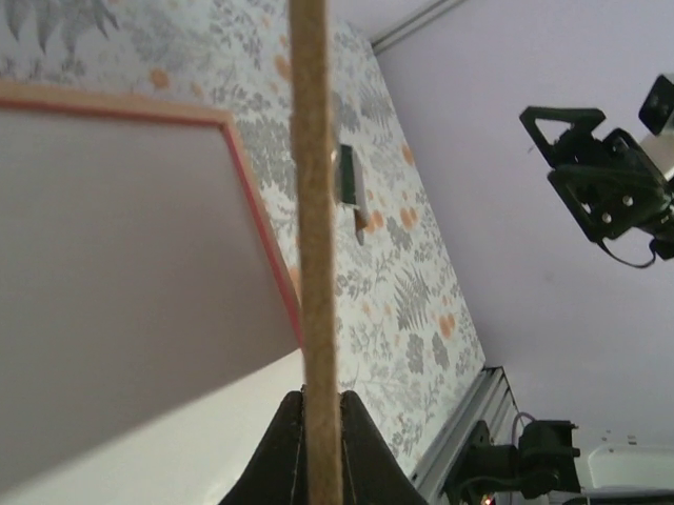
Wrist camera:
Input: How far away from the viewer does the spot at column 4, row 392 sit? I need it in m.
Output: 0.240 m from the camera.
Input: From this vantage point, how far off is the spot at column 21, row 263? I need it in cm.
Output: About 26.7 cm from the camera.
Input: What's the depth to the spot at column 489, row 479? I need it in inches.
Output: Somewhere near 24.9 in.
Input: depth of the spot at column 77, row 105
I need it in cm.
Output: I'd say 33.0 cm.
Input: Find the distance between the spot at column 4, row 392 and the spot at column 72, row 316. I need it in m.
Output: Roughly 0.058 m in a straight line.
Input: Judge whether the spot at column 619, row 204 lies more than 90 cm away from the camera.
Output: No.
